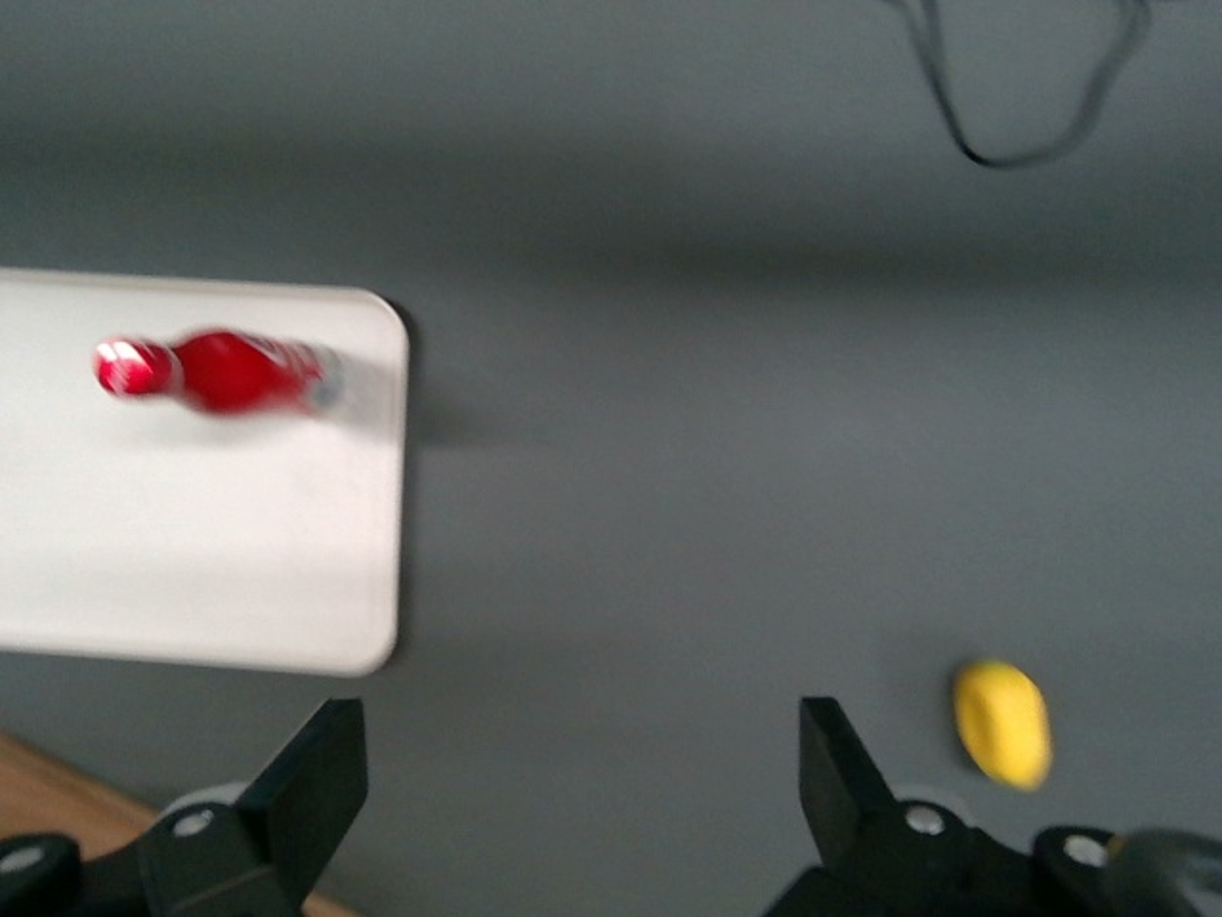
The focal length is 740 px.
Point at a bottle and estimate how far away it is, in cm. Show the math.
Location: (222, 371)
Edge pixels: (216, 329), (216, 413)
Size in pixels = 413 - 329 = 84 px
Real size ≈ 4.5 cm
Depth = focal length · real size / size in pixels = 740 · 4.5 / 84 = 39.6 cm
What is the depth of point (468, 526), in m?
0.515
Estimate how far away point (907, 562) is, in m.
0.515
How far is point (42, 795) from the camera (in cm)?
49.5
